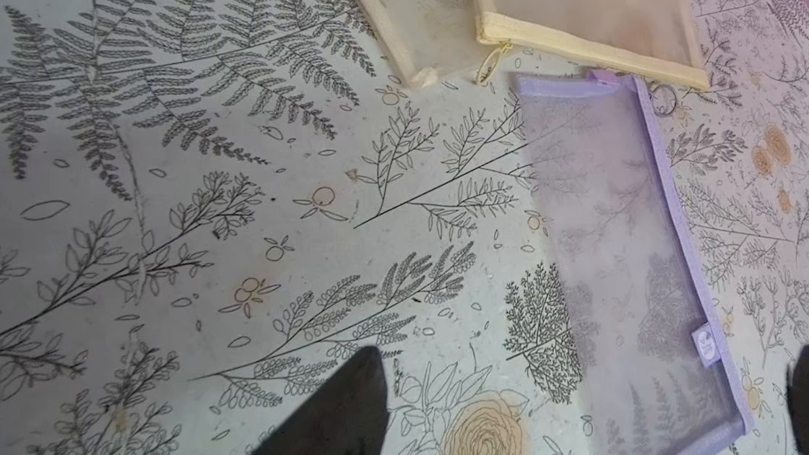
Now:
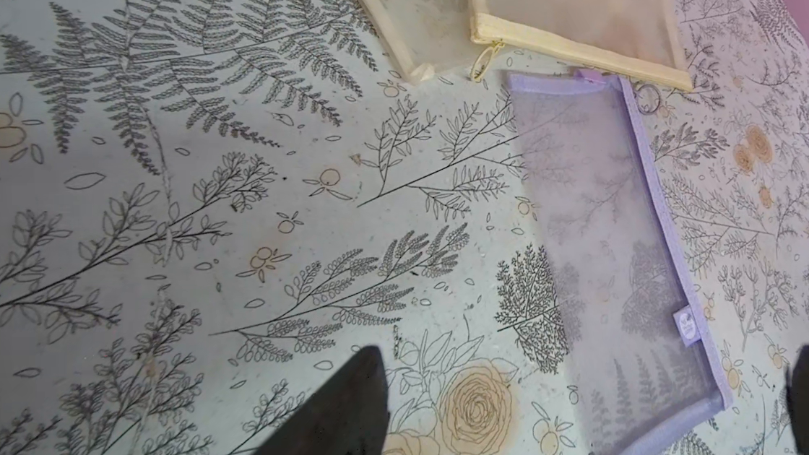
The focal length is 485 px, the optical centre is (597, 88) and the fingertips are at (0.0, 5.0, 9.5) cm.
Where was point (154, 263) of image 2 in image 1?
[125, 302]
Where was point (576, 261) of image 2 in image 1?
[590, 279]
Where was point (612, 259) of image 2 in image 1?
[627, 275]
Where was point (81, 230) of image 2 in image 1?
[40, 266]
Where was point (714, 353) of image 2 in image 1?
[733, 372]
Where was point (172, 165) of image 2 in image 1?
[145, 189]
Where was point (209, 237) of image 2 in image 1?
[188, 269]
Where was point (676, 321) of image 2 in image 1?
[695, 341]
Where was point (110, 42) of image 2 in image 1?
[75, 51]
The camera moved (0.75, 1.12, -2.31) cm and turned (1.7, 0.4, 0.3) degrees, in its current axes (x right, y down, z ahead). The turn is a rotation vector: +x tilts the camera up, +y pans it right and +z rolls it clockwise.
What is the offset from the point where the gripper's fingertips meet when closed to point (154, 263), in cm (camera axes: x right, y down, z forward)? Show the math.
Match in image 1: (125, 302)
Lens distortion: small
Corrected for the turn = (125, 302) rotated by (-1.7, -0.4, -0.3) degrees = (113, 324)
Disparity in y = 324 - 263 = 61 px
Pixels from centre = 324 - 88 = 236 px
Depth = (focal length * move down - pixels from centre * move ahead) / disparity = (485 * 1.12 - 236 * (-2.31)) / 61 = (543.2 - (-545.16)) / 61 = 1088.36 / 61 = 17.8 cm
Right of the camera: about -16.3 cm
Down from the camera: about 6.0 cm
From the fingertips = (right, down, depth) - fingertips = (-16.3, 6.0, 17.8) - (0.0, 5.0, 9.5) = (-16.3, 1.0, 8.3) cm
Would the fingertips close on that exact spot? no
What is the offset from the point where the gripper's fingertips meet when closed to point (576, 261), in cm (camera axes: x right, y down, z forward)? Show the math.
Match in image 1: (590, 279)
Lens distortion: small
Corrected for the turn = (590, 279) rotated by (-1.7, -0.4, -0.3) degrees = (588, 296)
Disparity in y = 296 - 261 = 35 px
Pixels from centre = 296 - 88 = 208 px
Depth = (focal length * move down - pixels from centre * move ahead) / disparity = (485 * 1.12 - 208 * (-2.31)) / 35 = (543.2 - (-480.48)) / 35 = 1023.68 / 35 = 29.2 cm
Right of the camera: about -1.3 cm
Down from the camera: about 9.7 cm
From the fingertips = (right, down, depth) - fingertips = (-1.3, 9.7, 29.2) - (0.0, 5.0, 9.5) = (-1.3, 4.7, 19.7) cm
Would the fingertips close on that exact spot? no
